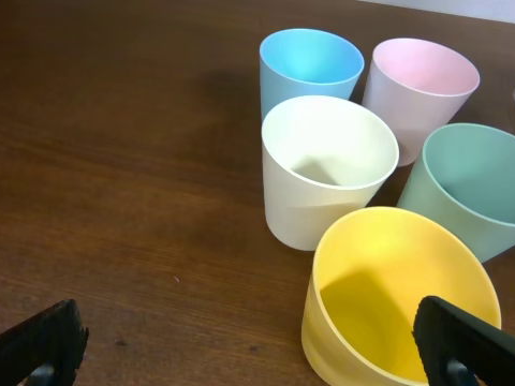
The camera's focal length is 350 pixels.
Question: Which one, the teal cup near [486, 186] or the yellow cup near [392, 258], is farther from the gripper's fingertips?
Answer: the teal cup

Question: Straight-line distance from the fingertips of the gripper to the pink cup near [420, 105]: at most 10 centimetres? Return a boolean.
Answer: false

Question: moving the gripper 35 centimetres forward: do the fingertips end up short of the blue cup near [310, 60]? Return a boolean.
Answer: false

Question: In the photo, is the blue cup near [310, 60] further right or further left than the teal cup near [486, 186]?
Answer: left

Question: As the frame is displayed, does the yellow cup near [392, 258] sit down or up from the blue cup near [310, 60]?
Answer: down

